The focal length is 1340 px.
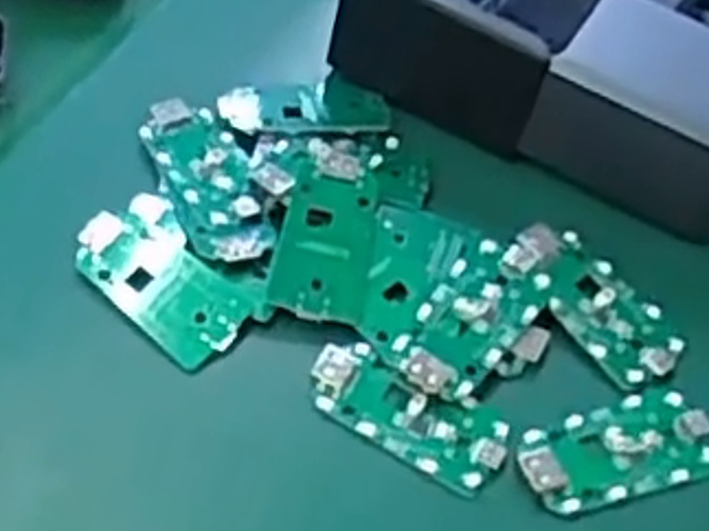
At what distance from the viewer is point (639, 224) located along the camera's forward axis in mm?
497

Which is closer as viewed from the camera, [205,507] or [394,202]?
[205,507]

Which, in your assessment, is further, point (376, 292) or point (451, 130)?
point (451, 130)

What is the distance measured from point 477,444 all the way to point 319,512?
55 mm

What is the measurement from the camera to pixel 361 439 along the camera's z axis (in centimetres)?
43.0

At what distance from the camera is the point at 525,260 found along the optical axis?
0.467 meters

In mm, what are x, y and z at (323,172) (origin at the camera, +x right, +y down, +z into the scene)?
(-11, -33, 477)

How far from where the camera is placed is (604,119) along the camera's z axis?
1.565ft

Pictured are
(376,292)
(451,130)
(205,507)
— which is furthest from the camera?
(451,130)

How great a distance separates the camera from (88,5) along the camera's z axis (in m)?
0.555

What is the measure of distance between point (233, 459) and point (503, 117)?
166 millimetres

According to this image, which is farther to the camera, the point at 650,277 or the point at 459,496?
the point at 650,277

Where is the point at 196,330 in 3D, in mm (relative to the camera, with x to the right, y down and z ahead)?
(-53, 21, 442)

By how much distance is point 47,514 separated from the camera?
15.83 inches

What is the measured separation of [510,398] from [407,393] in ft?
0.109

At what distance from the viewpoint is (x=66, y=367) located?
431 mm

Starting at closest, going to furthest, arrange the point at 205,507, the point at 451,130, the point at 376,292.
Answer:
the point at 205,507, the point at 376,292, the point at 451,130

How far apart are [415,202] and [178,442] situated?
127mm

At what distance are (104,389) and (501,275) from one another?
139 millimetres

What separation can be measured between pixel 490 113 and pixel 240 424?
0.154 meters

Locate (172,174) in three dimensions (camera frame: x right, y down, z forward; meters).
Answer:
(-0.065, -0.033, 0.474)

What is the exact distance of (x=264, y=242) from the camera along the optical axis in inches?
18.21

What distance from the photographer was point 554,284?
1.531 ft
